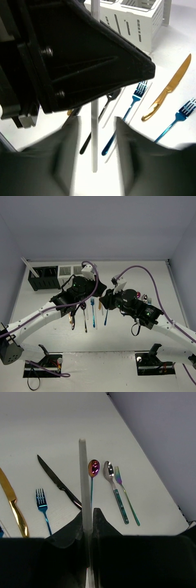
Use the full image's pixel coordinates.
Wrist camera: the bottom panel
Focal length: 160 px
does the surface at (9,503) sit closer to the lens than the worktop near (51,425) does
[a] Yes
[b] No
[a]
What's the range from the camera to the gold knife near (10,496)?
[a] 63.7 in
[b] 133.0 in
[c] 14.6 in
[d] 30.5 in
[c]
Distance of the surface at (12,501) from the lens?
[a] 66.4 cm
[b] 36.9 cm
[b]
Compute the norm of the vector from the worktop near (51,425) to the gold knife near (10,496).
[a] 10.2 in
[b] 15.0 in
[a]
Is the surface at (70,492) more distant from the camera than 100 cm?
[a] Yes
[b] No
[b]
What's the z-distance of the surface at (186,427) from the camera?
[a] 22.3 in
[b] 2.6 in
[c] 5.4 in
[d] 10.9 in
[a]
